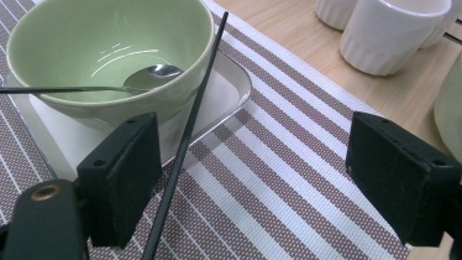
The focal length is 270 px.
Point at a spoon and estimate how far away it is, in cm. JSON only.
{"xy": [151, 77], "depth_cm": 20.3}
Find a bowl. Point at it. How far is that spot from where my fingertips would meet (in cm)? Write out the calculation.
Where the fingertips would meet: at (250, 128), depth ≈ 11.4 cm
Bowl: at (116, 26), depth ≈ 21.5 cm
Ahead = object depth - fingertip depth = 21.5 - 11.4 = 10.1 cm
Right of the fingertips ≈ -9.9 cm
Down from the fingertips ≈ -7.5 cm
Total distance = √(ahead² + right² + down²) = √(10.1² + (-9.9)² + (-7.5)²) = 16.0 cm
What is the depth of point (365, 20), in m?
0.218
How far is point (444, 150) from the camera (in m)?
0.207
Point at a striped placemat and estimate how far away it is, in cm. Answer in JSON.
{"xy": [269, 203], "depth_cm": 17.6}
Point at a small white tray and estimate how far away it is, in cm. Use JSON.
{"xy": [66, 139], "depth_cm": 19.5}
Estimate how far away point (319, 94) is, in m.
0.233
